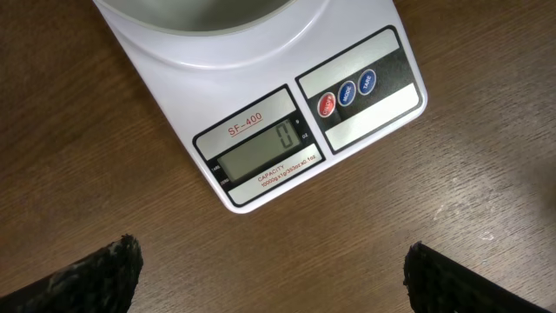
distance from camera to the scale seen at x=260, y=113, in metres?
0.174 metres
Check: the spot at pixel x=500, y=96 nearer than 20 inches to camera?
Yes
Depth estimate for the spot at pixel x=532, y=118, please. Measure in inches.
8.1 inches
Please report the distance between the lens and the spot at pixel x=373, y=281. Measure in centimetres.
22.0 centimetres
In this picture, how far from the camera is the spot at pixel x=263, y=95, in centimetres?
17.1 centimetres
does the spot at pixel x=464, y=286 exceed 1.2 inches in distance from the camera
Yes
